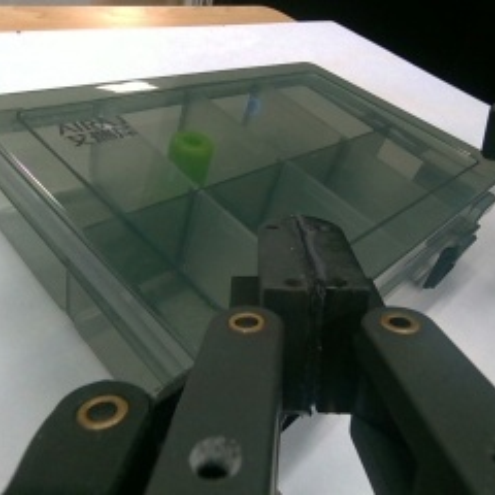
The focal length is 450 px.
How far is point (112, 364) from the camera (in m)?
0.139
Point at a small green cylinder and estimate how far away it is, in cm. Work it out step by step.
Location: (188, 155)
Edges: (168, 151), (209, 162)
Size in pixels = sqrt((209 - 168)^2 + (162 - 151)^2) = 42 px
Real size: about 1.7 cm
Depth = focal length * real size / size in pixels = 450 * 1.7 / 42 = 18.2 cm
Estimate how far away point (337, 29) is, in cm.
53.2
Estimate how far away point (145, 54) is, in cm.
33.3
